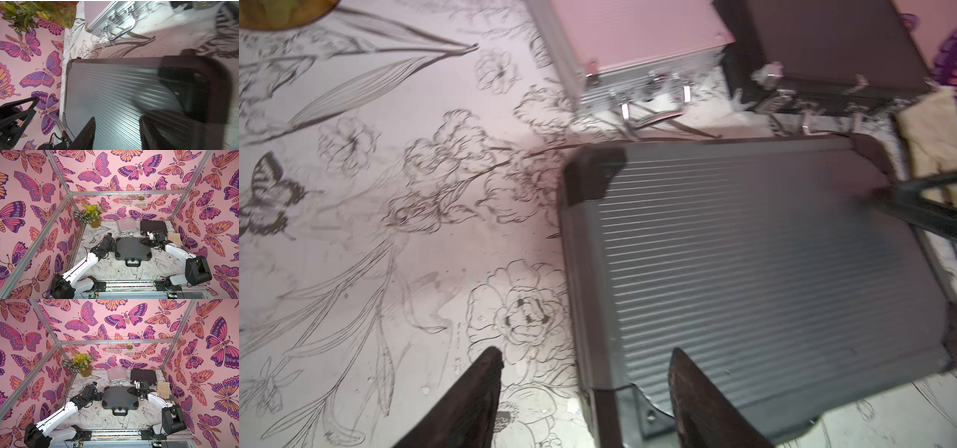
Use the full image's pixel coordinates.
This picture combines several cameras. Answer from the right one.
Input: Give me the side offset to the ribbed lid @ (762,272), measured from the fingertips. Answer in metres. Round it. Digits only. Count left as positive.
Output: -0.13
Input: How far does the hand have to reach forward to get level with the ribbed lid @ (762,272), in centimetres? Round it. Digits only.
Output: 9
